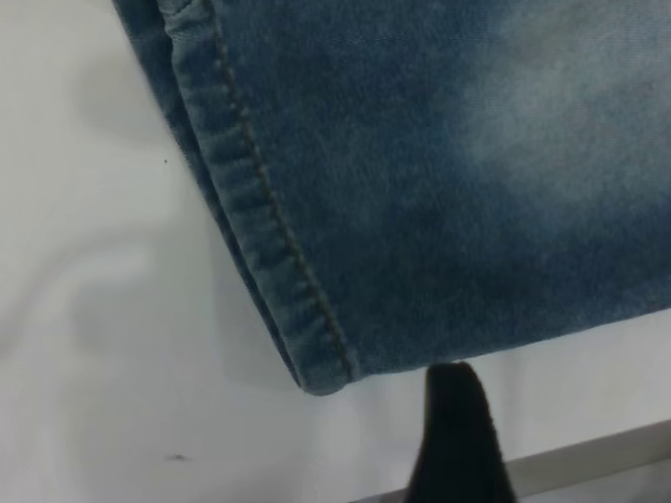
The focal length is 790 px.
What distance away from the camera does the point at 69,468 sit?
10.72 inches

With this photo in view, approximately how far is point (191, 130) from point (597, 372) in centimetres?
16.6

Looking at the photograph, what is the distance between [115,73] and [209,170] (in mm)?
48

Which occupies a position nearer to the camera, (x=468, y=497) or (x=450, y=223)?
(x=468, y=497)

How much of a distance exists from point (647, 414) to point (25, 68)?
0.804 ft

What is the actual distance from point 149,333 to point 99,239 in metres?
0.036

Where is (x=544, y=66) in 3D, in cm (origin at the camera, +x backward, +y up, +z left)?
(-25.6, 6.0, -6.7)

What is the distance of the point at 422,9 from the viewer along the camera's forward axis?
0.247 metres

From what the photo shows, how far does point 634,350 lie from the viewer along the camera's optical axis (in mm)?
287

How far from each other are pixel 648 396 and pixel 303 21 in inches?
7.07

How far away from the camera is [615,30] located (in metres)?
0.256

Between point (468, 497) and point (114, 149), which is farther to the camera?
point (114, 149)

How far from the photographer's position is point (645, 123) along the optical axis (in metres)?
0.261

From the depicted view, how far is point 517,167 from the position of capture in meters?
0.258

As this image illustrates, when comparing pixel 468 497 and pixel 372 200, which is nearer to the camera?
pixel 468 497

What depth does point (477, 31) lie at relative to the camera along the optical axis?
25.1 cm

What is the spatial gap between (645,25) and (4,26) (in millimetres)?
205

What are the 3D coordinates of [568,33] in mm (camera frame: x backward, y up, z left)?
(-255, 70, -74)

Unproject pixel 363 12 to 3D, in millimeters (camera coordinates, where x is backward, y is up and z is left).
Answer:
(-244, 74, -9)

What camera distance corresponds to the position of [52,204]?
10.34 inches

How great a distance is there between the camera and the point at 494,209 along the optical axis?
0.259 metres
